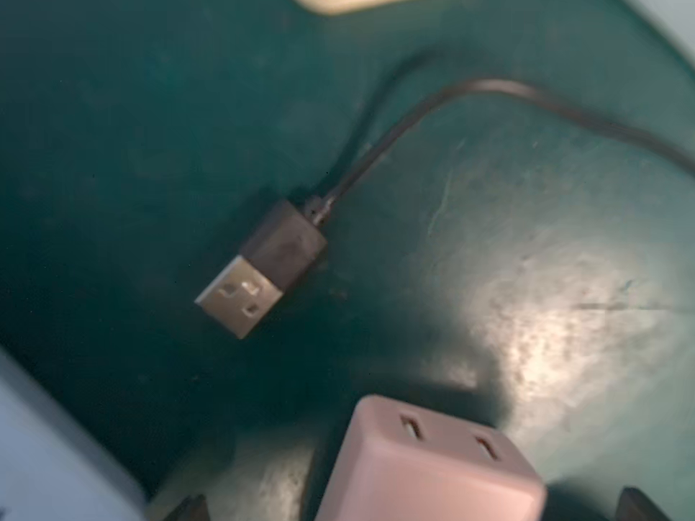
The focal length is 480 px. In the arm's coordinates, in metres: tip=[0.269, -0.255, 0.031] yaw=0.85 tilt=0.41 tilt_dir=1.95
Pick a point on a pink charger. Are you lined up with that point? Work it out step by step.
Pink charger: pixel (432, 505)
Going straight down, the gripper lands at: (412, 499)
Offset right in the picture ≈ 0.003 m
Offset up in the picture ≈ 0.001 m
Picture right, in the arm's axes = (cos(yaw), sin(yaw)) = (cos(0.85), sin(0.85)) = (0.660, 0.751)
Picture up, in the arm's axes = (-sin(yaw), cos(yaw)) = (-0.751, 0.660)
Move = offset right × picture right + offset up × picture up = 0.003 × (0.660, 0.751) + 0.001 × (-0.751, 0.660) = (0.001, 0.003) m
Target = tip + move = (0.269, -0.255) + (0.001, 0.003) = (0.270, -0.252) m
Length of the move = √(0.001² + 0.003²) = 0.003 m
Lined up (within 0.02 m)? 0.003 < 0.02, so yes
